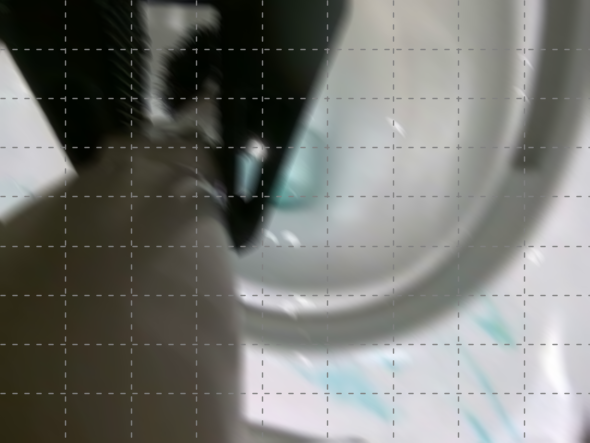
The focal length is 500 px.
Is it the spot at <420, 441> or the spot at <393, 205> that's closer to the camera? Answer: the spot at <420, 441>
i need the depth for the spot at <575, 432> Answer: 12.4 inches
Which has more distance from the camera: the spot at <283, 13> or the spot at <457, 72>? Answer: the spot at <457, 72>
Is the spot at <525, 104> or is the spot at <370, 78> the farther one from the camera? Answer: the spot at <370, 78>
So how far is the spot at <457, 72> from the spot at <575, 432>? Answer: 10.1 inches
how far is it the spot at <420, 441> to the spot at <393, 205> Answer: 7.0 inches
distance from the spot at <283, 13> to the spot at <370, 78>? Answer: 14.9 inches
